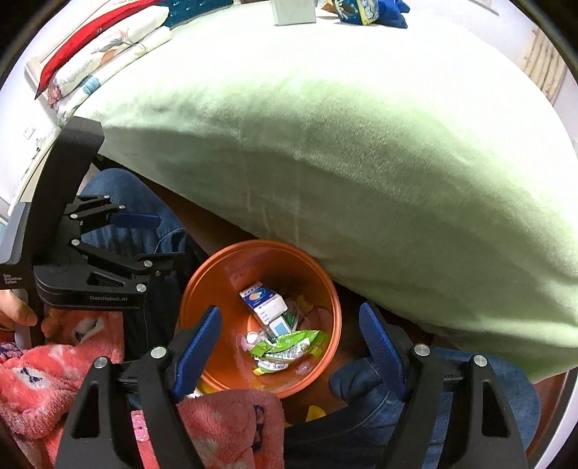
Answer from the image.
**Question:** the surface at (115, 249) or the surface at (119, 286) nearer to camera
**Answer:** the surface at (119, 286)

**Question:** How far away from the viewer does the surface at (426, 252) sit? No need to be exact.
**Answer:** Approximately 155 millimetres.

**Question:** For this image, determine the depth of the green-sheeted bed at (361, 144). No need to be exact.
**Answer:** It's 120 millimetres away.

